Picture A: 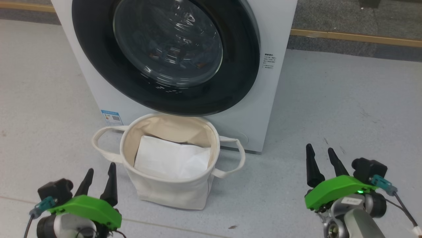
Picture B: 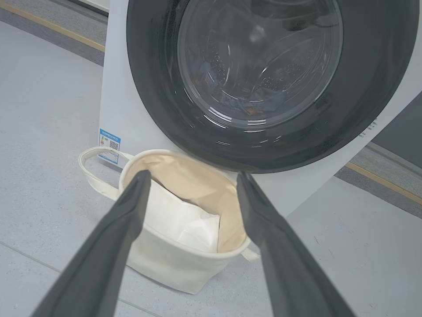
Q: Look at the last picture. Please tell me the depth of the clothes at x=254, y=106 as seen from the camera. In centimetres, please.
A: 49.6 cm
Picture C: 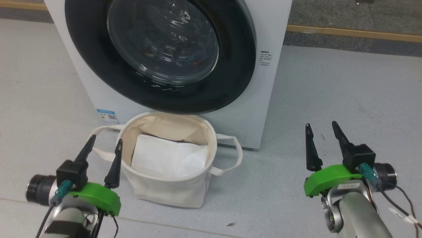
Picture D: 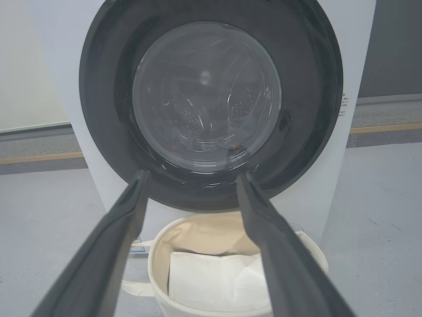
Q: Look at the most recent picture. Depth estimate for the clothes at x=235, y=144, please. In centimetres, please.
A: 50.6 cm
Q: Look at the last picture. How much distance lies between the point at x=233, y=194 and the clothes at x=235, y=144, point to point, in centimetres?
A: 11.5 cm
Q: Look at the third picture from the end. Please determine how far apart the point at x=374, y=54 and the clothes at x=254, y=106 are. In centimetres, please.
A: 23.0 cm
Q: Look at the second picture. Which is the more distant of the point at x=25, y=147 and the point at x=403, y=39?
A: the point at x=25, y=147
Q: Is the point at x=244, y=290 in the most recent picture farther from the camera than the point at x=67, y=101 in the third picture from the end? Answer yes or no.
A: no
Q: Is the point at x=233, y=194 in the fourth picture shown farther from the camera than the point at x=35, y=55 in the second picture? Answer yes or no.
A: no
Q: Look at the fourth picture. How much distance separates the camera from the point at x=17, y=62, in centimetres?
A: 117.5 cm
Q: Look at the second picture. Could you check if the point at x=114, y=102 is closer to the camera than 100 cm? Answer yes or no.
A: yes
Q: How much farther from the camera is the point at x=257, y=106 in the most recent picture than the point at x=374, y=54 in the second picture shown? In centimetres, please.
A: 11.3 cm
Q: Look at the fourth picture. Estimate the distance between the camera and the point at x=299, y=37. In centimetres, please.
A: 34.8 cm
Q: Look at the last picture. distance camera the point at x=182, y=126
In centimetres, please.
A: 49.3 cm
